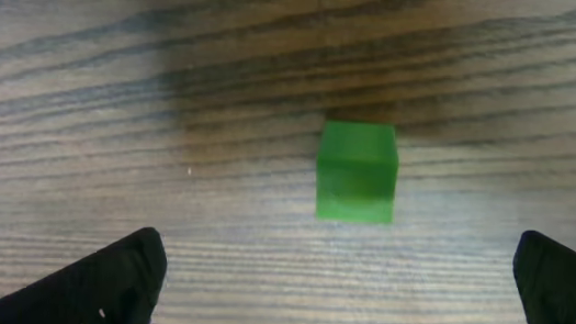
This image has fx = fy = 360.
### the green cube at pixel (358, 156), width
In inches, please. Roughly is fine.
1

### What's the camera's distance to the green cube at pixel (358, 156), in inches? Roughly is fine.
5

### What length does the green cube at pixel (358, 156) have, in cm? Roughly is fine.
4

